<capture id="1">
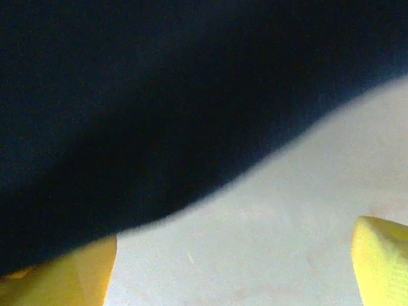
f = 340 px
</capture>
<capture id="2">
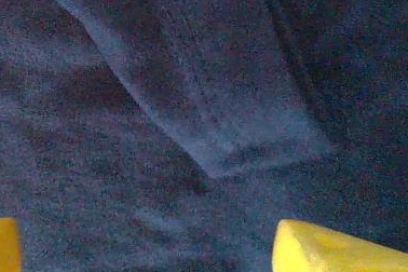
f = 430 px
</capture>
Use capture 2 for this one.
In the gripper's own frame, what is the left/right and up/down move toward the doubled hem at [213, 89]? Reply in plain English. Lining up the fingers on the doubled hem at [213, 89] means moving them 1.7 centimeters right and 2.3 centimeters up.
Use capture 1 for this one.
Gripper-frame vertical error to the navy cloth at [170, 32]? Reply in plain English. Aligning the fingers with the navy cloth at [170, 32], as seen in the wrist camera, takes a vertical move of 4.6 centimeters up.
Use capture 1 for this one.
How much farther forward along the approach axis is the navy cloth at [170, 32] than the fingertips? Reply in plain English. In the gripper's forward direction, the gap from the tips to the navy cloth at [170, 32] measures 3.7 centimeters.
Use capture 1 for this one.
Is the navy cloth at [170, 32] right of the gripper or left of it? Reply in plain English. The navy cloth at [170, 32] is positioned to the gripper's left.
